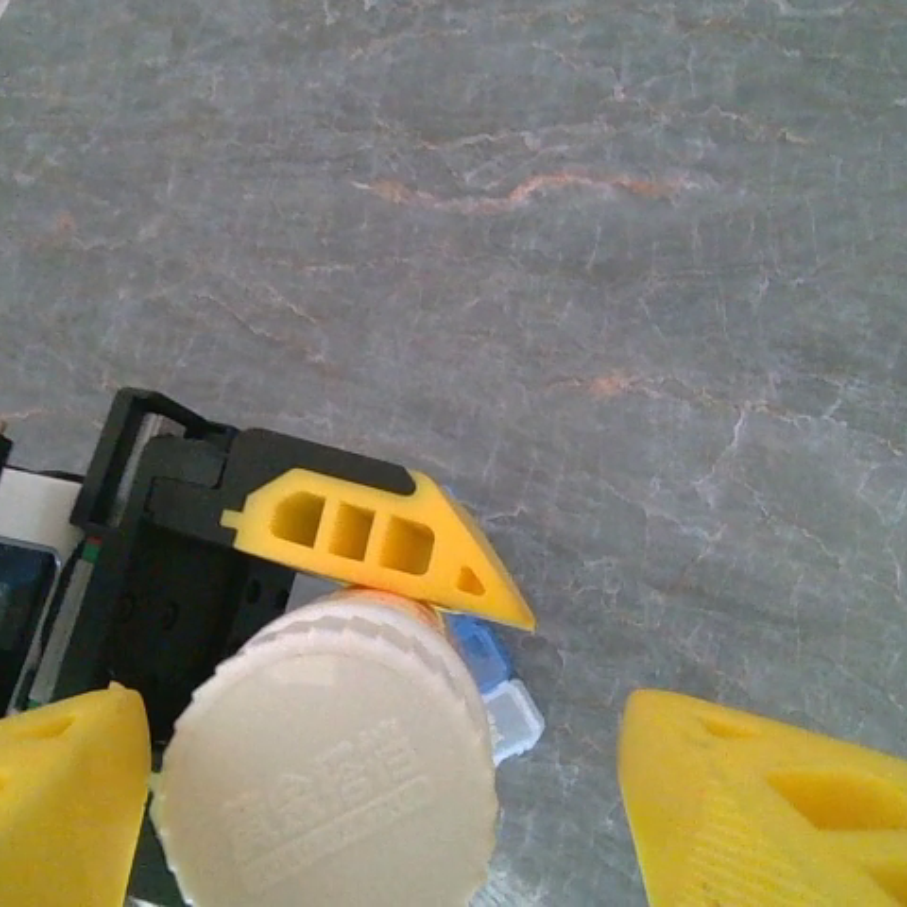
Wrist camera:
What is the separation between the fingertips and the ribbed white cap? 1.0 cm
